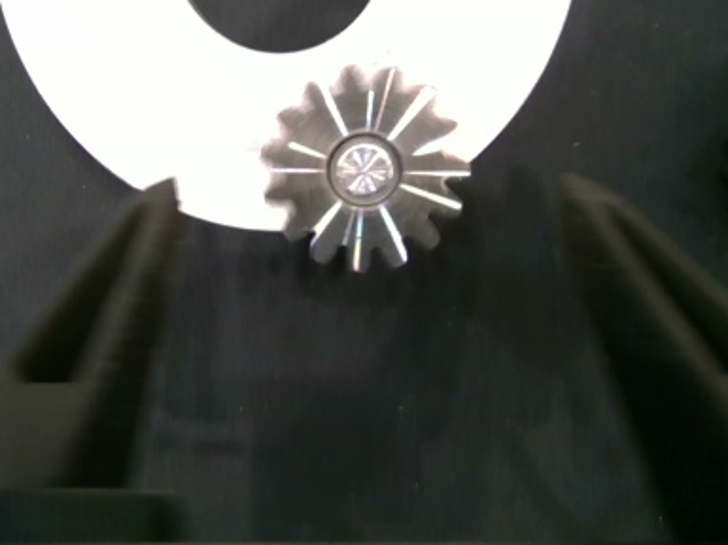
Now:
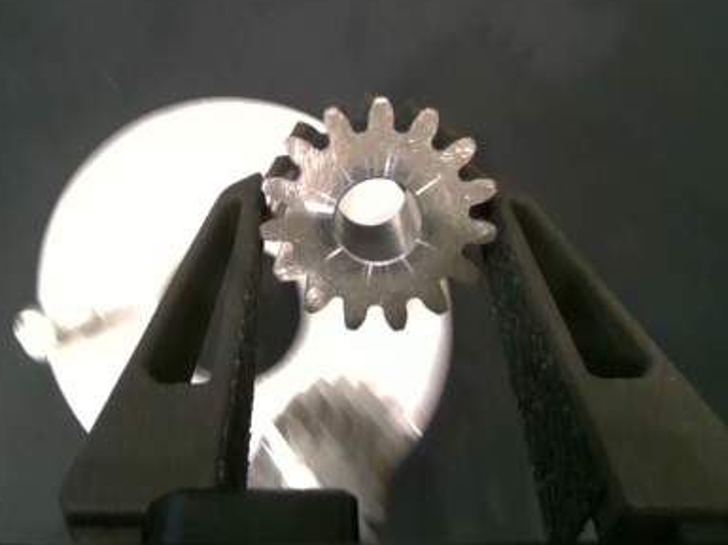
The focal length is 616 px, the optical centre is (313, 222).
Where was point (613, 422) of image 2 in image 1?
on the gripper
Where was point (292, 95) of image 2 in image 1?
out of view
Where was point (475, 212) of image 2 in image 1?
on the gripper
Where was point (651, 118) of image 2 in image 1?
out of view
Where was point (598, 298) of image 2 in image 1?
on the gripper
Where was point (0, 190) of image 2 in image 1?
out of view
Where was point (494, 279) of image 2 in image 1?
on the gripper
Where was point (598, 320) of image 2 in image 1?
on the gripper
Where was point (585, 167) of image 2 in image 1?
out of view
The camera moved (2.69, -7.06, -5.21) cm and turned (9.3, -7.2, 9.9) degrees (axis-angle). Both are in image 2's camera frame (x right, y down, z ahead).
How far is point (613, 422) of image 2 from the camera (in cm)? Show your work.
Same point in image 1: it moves with the camera, so can't triangulate
Depth ≈ 7.1 cm
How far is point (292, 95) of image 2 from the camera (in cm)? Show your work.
Same point in image 1: out of view, so can't triangulate
Depth ≈ 20.1 cm
